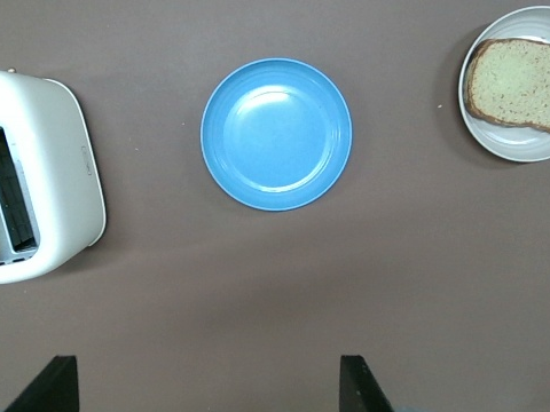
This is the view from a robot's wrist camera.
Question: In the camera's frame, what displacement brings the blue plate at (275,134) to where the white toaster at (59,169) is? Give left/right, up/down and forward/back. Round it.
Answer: Left: 0.24 m; down: 0.06 m; back: 0.12 m.

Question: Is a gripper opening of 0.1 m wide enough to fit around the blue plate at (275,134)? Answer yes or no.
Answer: No.

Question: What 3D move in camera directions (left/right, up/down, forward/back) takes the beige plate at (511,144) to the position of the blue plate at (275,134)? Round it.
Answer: Left: 0.32 m; up: 0.01 m; forward: 0.00 m.

